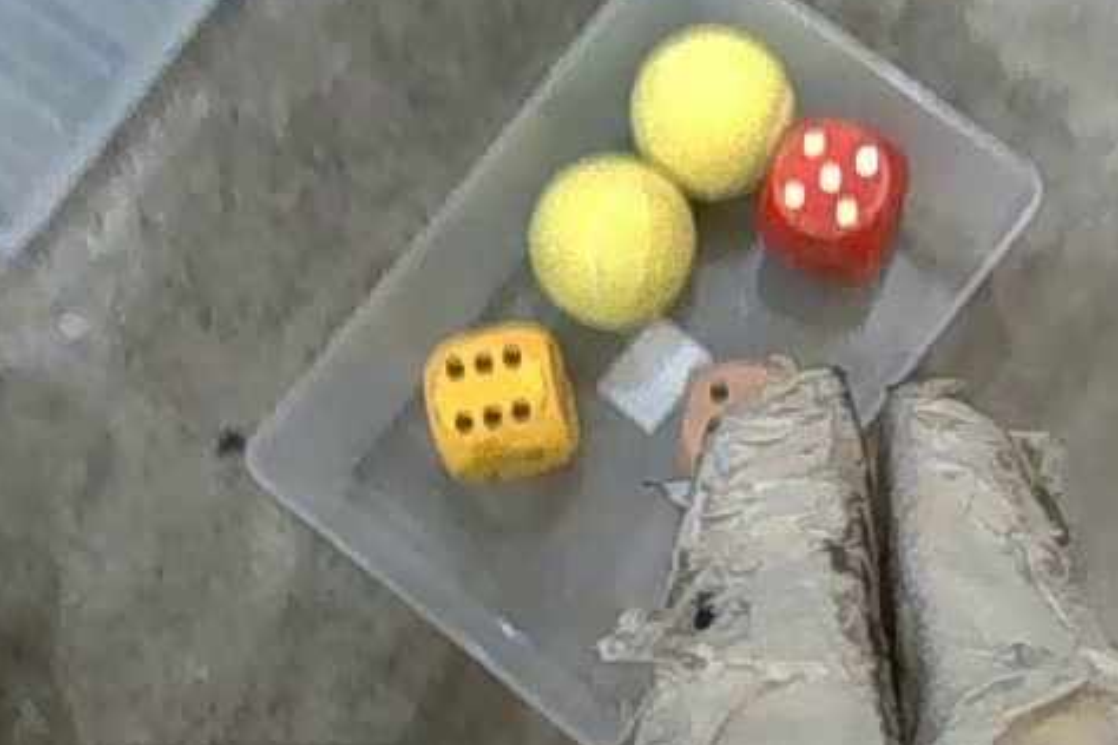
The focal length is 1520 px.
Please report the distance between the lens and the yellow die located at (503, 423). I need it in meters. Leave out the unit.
0.581
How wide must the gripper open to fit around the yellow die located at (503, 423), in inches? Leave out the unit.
2.2
